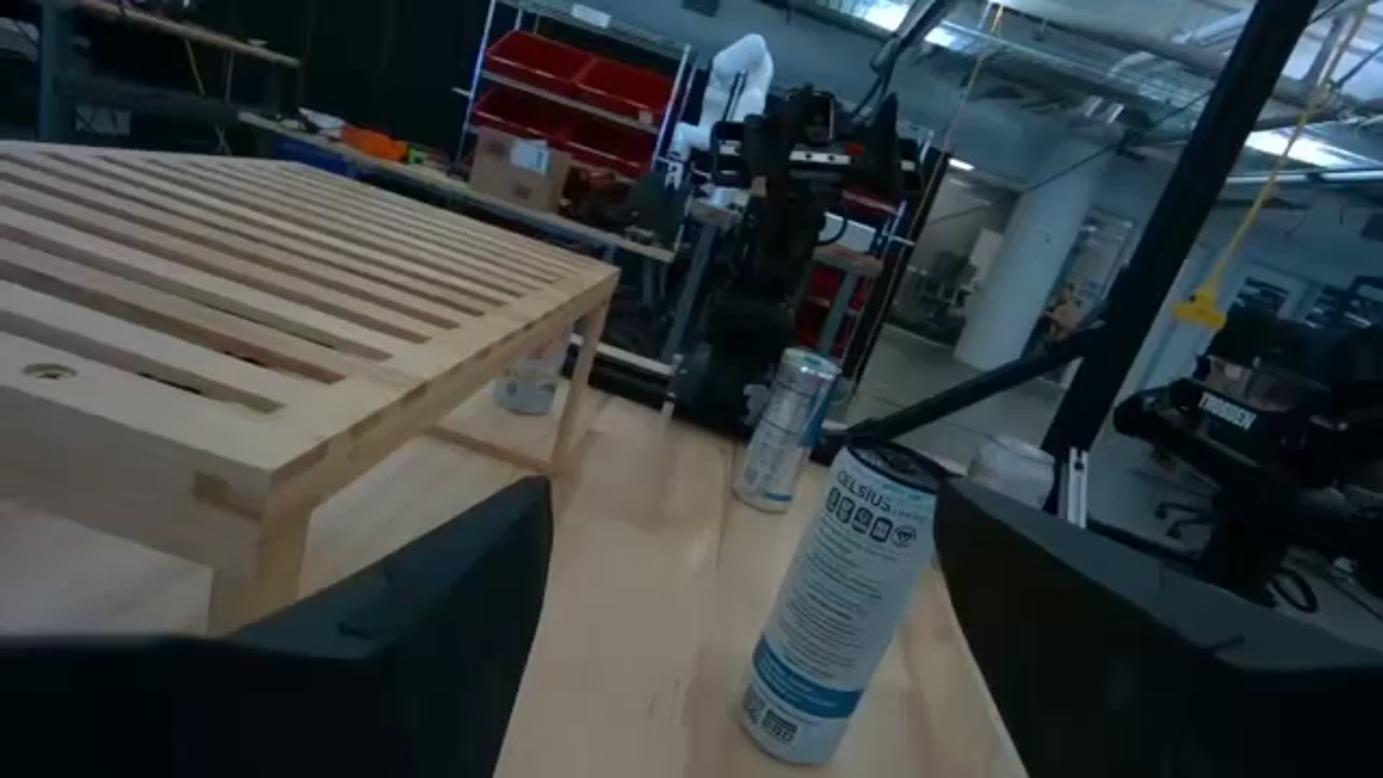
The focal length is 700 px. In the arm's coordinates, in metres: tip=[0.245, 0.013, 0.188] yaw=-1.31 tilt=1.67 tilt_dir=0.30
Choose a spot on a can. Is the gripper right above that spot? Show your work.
Can: pixel (867, 543)
Where the gripper would land: (688, 699)
Error right in the picture ≈ 0.089 m
Error up in the picture ≈ 0.179 m
Picture right, in the arm's axes = (cos(yaw), sin(yaw)) = (cos(-1.31), sin(-1.31)) = (0.258, -0.966)
Picture up, in the arm's axes = (-sin(yaw), cos(yaw)) = (0.966, 0.258)
Move = error right · picture right + error up · picture up = 0.089 · (0.258, -0.966) + 0.179 · (0.966, 0.258) = (0.196, -0.040) m
Target = tip + move = (0.245, 0.013) + (0.196, -0.040) = (0.441, -0.027) m
Distance to move = √(0.196² + (-0.040)²) = 0.200 m
Lined up (within 0.02 m)? 0.200 ≥ 0.02, so no
